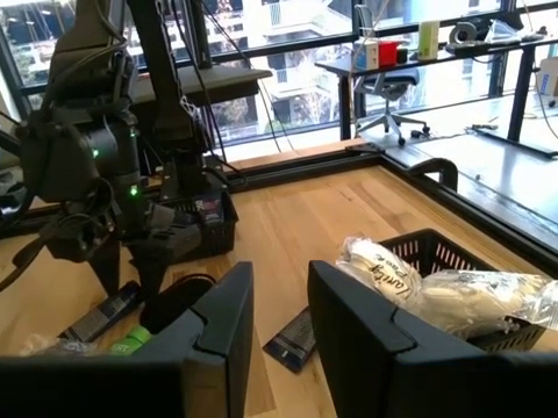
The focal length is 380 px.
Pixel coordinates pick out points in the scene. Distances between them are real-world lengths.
- Can you estimate how far the spot at (77, 274) is from the spot at (270, 400)? No need to be exact.
- approx. 34 cm
- Depth to the spot at (40, 30), please. No need to be exact.
- approx. 301 cm
- closer one? the spot at (314, 365) / the spot at (272, 96)
- the spot at (314, 365)
- What's the length of the vector from the spot at (40, 30) to the spot at (459, 273)? No need to be exact.
- approx. 379 cm
- Of the spot at (77, 274) and the spot at (270, 400), which sits deeper in the scene?
- the spot at (77, 274)
- how far the spot at (314, 365) from the spot at (272, 96)
No need to be exact.
- approx. 344 cm
